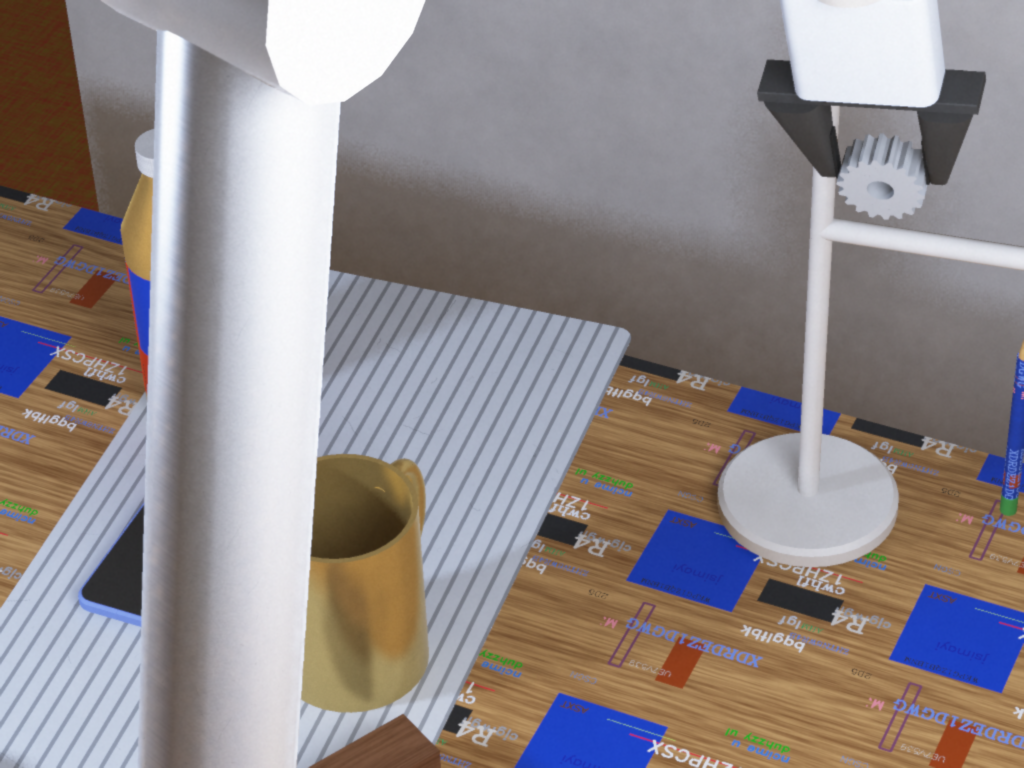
[request] Is the gear at pixel [883, 176] or the mug at pixel [368, 591] the nearer one? Reply in plain English.
[reply] The closer one is the gear.
[request] Tell me whether the spot at pixel [344, 181] is closer to the camera than the spot at pixel [658, 450]. (yes/no)
[reply] no
[request] Where along the depth axis is the spot at pixel [529, 101], counting from the camera (feet)? Reply in plain English.
[reply] 6.7 feet, roughly.
[request] How far is the gear at pixel [883, 176] located from the mug at pixel [368, 591] (feet)? Reply in plain English.
[reply] Roughly 1.2 feet.
[request] Quick sanity check: the spot at pixel [406, 468] more than 3 feet out from the camera? (yes/no)
[reply] yes
[request] Depth to the spot at pixel [135, 624], please. Answer in feet. Reply in plain English.
[reply] It's 5.1 feet away.
